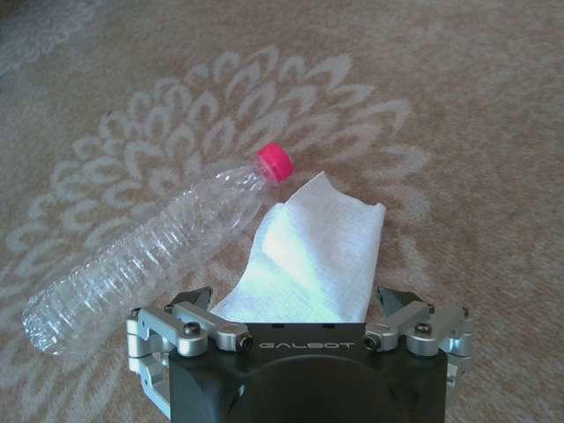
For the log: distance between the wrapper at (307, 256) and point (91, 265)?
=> about 15.8 centimetres
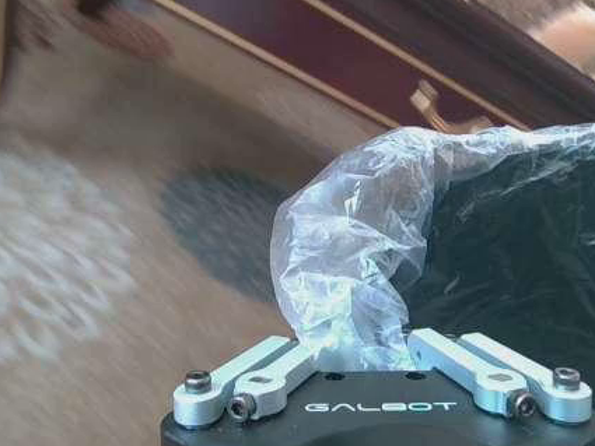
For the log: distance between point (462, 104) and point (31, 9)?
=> about 94.2 centimetres
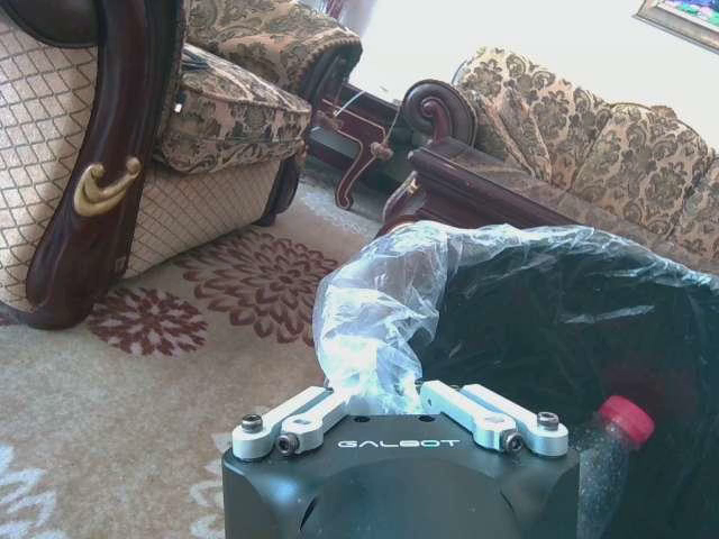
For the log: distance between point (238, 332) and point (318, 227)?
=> about 82.5 centimetres
